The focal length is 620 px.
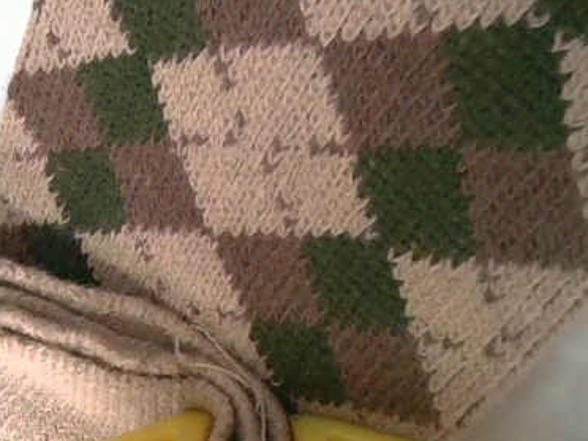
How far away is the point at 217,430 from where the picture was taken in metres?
0.083

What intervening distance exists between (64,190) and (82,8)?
2.6 cm

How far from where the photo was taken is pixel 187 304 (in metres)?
0.086

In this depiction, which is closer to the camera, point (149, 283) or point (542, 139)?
point (542, 139)

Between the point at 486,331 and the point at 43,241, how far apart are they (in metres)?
0.064

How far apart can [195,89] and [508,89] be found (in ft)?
0.119

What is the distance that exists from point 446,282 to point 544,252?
1.1 centimetres

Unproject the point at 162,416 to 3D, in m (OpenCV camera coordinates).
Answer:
(-0.018, 0.027, 0.086)

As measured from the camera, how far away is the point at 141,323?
0.280 ft

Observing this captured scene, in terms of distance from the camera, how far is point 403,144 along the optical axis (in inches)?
2.68

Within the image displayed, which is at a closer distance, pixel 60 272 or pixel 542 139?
pixel 542 139

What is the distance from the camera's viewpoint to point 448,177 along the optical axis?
0.067 meters

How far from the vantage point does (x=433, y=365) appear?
0.075 meters

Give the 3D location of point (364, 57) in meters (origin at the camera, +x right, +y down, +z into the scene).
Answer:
(0.007, -0.017, 0.067)

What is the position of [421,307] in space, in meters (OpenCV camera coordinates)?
(0.015, 0.010, 0.073)

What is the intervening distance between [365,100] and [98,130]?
38 millimetres

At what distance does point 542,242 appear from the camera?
6.6cm

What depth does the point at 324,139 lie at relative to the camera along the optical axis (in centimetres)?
7.1

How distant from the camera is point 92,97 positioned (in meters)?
0.082

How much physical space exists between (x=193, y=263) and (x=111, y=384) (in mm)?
21
